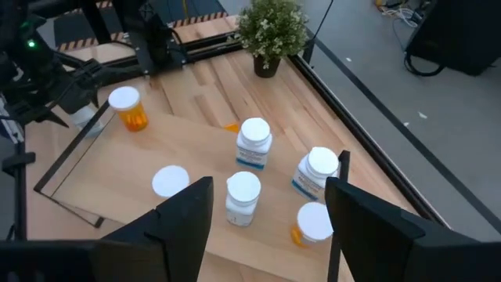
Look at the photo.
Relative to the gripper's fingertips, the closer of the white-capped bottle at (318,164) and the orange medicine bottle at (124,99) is the white-capped bottle.
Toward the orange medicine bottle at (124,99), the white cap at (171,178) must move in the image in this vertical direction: up.
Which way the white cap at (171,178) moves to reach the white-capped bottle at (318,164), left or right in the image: right.
